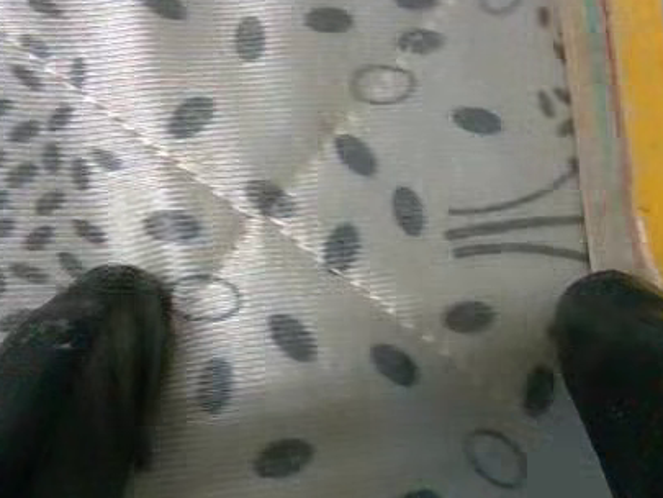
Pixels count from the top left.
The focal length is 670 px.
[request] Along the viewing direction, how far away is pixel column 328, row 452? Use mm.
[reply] 96 millimetres or so.
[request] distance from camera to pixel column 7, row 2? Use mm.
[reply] Roughly 109 millimetres.
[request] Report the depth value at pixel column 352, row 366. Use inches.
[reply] Looks like 3.9 inches.
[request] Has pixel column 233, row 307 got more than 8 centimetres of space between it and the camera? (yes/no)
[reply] Yes.
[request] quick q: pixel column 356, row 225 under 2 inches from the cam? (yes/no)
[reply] No.
